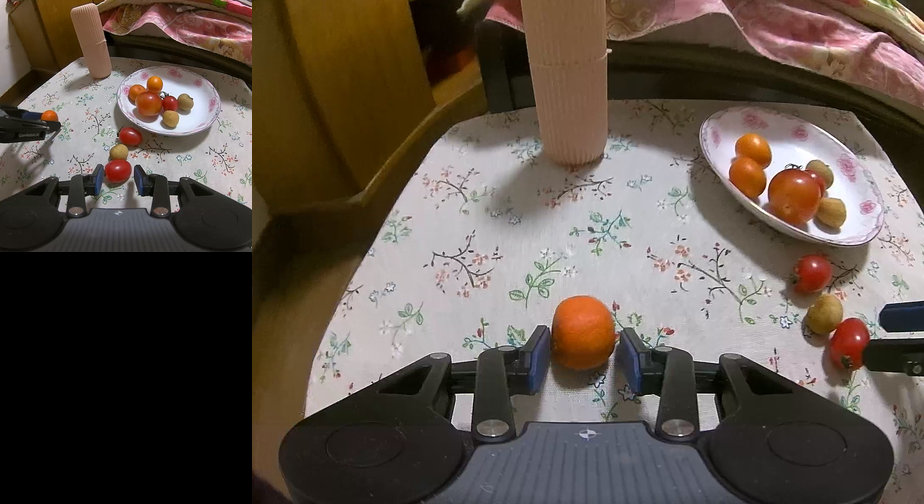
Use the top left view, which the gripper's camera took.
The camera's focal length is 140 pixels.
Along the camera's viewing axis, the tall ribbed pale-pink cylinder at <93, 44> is 10.6 in out.
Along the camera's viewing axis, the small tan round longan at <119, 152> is 7.4 in out.
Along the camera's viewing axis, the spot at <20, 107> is 12.6 in out.
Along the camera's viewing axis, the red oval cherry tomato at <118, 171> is 6.7 in out.
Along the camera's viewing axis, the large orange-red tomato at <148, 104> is 8.4 in out.
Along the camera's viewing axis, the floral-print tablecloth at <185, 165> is 7.2 in out.
